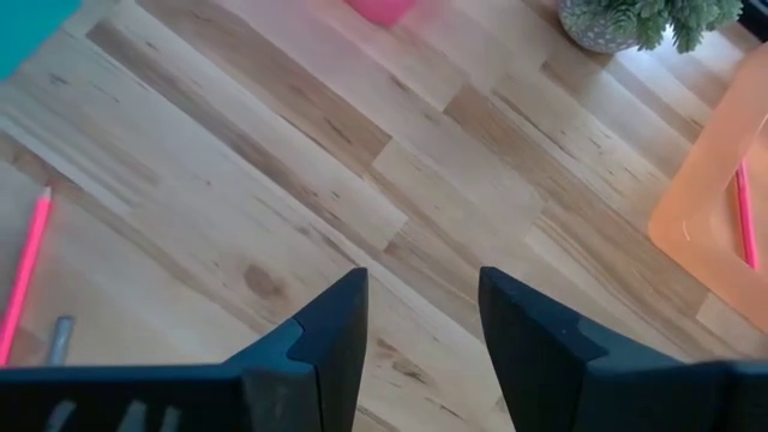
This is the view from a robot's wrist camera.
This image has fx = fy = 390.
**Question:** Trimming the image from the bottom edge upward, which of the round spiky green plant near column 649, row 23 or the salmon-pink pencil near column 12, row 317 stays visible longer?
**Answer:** the round spiky green plant

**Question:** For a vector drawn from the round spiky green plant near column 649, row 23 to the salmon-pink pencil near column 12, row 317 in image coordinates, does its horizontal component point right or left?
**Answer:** left

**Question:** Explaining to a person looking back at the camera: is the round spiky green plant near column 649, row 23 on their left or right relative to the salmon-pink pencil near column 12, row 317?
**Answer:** left

